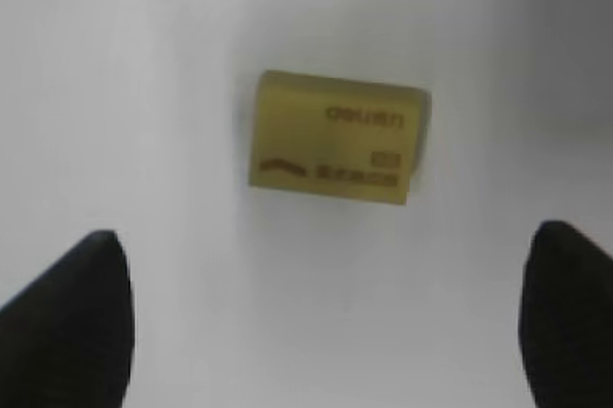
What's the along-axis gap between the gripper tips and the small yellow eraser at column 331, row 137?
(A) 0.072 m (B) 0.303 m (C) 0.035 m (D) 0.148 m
C
